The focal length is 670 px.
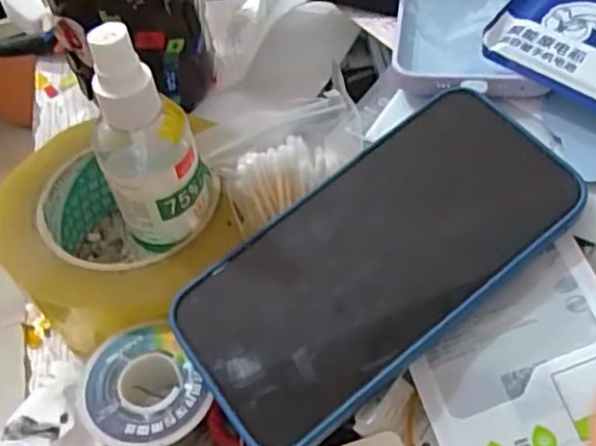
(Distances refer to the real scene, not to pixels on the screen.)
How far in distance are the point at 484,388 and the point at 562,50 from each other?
150mm

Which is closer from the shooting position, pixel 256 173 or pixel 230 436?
pixel 230 436

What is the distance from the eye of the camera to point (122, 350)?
0.282 meters

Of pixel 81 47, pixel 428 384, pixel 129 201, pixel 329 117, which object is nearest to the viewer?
pixel 428 384

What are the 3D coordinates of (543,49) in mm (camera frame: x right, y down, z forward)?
(109, -77, 289)

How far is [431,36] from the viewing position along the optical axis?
32.6 centimetres

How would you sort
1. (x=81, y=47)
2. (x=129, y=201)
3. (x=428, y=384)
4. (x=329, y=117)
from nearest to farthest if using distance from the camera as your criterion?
(x=428, y=384)
(x=129, y=201)
(x=329, y=117)
(x=81, y=47)

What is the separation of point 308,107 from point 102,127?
0.098 metres

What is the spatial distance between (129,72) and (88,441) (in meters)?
0.152

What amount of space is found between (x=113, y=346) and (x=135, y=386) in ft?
0.063

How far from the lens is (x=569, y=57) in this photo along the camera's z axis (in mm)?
285

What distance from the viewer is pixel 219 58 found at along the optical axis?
0.441 metres

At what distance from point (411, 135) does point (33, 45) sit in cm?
29.7

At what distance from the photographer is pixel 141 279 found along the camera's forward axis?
292mm

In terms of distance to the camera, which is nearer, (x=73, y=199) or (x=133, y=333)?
(x=133, y=333)

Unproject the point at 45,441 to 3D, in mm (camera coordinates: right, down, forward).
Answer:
(-107, 92, 298)

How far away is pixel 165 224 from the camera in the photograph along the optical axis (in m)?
0.298

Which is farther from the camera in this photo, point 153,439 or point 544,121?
point 544,121

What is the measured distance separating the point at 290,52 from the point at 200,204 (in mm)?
154

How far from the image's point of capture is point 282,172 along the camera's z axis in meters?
0.306

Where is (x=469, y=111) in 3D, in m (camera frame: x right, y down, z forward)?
(0.075, -0.048, 0.287)

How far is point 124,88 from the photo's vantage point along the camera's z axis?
25.0 cm

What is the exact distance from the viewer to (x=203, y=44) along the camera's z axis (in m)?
0.400
